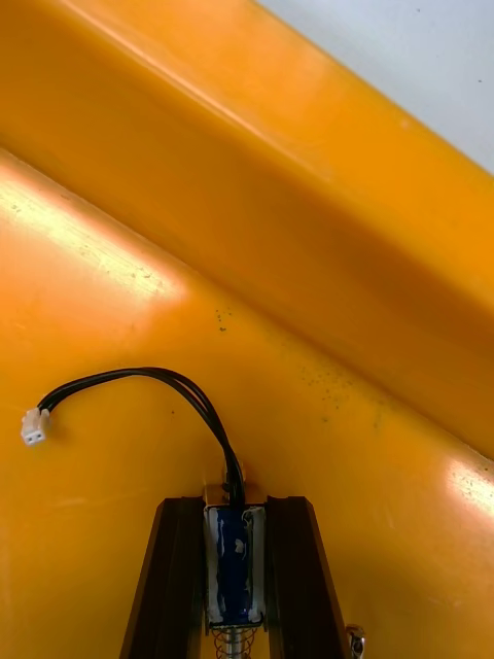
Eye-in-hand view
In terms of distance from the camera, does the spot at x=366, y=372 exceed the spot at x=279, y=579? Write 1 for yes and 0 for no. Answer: 1
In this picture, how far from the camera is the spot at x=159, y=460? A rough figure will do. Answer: roughly 106 mm
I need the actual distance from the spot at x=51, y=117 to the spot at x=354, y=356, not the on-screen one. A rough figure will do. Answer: roughly 82 mm
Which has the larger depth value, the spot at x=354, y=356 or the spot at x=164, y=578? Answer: the spot at x=354, y=356
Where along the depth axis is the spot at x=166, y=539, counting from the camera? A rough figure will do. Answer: roughly 85 mm
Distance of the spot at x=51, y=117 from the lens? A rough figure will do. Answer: roughly 70 mm
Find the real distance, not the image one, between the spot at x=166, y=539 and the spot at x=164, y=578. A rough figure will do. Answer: roughly 9 mm
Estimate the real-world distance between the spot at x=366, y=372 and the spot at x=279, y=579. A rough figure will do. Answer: roughly 55 mm
